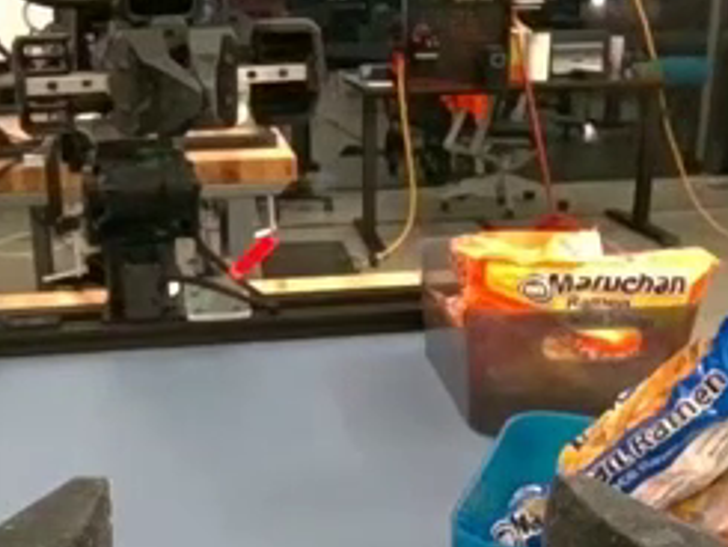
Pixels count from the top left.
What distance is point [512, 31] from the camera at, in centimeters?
398.2
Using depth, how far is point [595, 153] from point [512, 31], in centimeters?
97.5
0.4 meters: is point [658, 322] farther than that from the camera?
yes
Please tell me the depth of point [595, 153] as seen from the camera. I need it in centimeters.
472.8
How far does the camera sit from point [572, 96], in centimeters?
430.6
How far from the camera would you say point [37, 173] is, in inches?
65.9
